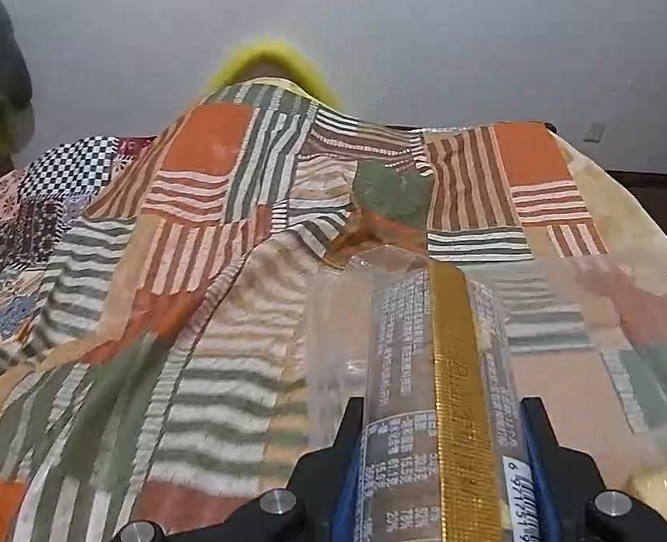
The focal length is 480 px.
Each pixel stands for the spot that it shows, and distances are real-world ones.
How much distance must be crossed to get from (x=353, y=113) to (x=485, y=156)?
38.08 inches

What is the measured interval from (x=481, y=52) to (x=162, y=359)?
1.516 metres

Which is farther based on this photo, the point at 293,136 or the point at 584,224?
the point at 293,136

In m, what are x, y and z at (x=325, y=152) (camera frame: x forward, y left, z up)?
(0.744, 0.017, 0.185)

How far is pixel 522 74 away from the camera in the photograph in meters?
1.529

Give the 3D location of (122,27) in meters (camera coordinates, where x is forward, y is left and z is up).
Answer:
(1.308, 0.724, 0.763)

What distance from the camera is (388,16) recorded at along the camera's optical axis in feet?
4.559

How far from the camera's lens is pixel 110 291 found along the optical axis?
50.8cm

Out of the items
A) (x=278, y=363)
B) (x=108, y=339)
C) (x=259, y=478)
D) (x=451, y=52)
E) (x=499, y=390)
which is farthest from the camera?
(x=451, y=52)

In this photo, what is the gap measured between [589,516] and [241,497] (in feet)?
0.796

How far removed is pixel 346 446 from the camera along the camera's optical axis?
0.098 metres

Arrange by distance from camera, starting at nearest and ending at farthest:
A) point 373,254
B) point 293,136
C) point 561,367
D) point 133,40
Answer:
1. point 561,367
2. point 373,254
3. point 293,136
4. point 133,40

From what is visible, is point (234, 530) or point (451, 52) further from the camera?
point (451, 52)

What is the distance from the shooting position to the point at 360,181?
595mm

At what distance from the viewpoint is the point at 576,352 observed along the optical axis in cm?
32.5

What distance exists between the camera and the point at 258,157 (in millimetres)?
682

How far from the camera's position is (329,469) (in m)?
0.091

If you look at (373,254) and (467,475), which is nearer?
(467,475)

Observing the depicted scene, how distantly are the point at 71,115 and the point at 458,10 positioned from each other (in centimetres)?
135.1

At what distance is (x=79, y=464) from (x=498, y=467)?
288mm

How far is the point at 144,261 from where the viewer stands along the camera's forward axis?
54.5cm

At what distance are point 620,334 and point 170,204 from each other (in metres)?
0.545

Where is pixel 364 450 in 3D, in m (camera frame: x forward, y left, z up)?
(0.094, -0.005, -0.036)
